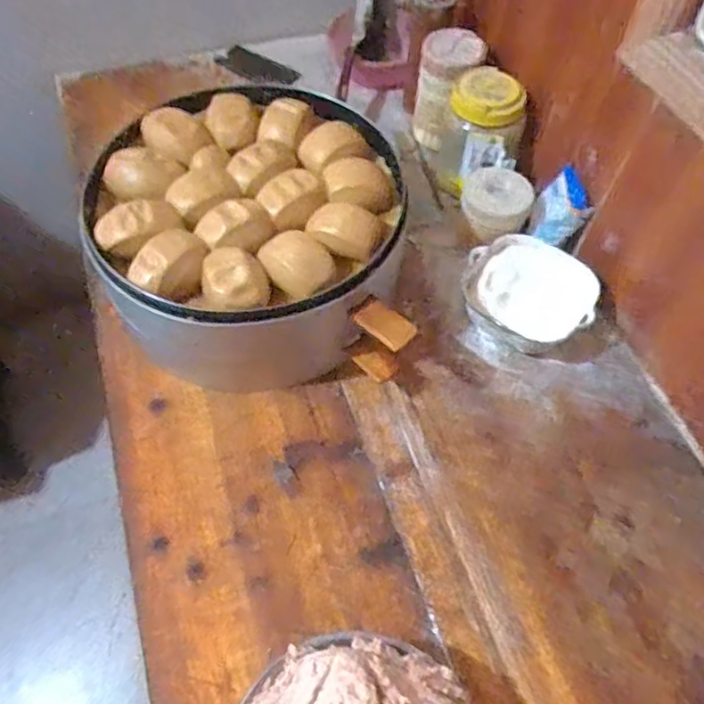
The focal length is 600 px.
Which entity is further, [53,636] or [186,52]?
[53,636]

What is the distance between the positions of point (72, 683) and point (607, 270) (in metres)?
1.398

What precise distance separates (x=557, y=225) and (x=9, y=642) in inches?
55.16

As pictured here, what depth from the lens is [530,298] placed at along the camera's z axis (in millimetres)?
911

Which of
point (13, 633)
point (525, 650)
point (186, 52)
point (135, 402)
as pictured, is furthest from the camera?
point (13, 633)

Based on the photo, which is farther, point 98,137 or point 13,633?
point 13,633

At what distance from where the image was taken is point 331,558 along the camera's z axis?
2.483 feet

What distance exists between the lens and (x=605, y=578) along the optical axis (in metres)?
0.758

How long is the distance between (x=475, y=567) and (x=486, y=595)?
0.118 ft

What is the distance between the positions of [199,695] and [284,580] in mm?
154

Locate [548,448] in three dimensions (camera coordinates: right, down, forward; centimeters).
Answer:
(27.9, 13.7, 84.5)

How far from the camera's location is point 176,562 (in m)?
0.760

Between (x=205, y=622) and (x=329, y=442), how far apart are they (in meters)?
0.273

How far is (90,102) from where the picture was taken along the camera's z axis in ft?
3.496

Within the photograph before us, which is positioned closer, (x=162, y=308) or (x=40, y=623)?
(x=162, y=308)

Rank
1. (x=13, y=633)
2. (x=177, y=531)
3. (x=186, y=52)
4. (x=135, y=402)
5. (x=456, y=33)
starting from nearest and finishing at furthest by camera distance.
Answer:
(x=177, y=531) → (x=135, y=402) → (x=456, y=33) → (x=186, y=52) → (x=13, y=633)

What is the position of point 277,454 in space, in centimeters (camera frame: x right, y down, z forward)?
(-10.3, 14.1, 82.3)

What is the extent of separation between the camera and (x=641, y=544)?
0.782 meters

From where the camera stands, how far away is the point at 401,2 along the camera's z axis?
1.214 metres

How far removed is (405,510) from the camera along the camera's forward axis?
79.4cm

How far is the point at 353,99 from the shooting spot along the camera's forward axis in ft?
3.893

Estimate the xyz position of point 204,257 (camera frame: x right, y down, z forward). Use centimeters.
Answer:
(-18.8, -12.1, 76.2)

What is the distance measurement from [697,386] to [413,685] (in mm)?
561
